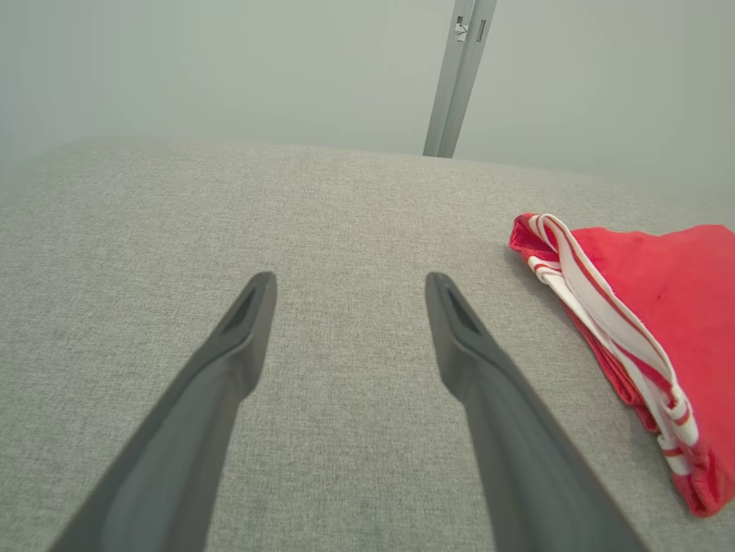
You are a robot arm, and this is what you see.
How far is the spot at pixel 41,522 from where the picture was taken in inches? Approximately 5.3 inches.
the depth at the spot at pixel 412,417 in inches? Approximately 7.4 inches.
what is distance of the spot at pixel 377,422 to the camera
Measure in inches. Approximately 7.2 inches.
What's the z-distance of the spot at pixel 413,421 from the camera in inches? Approximately 7.4 inches.
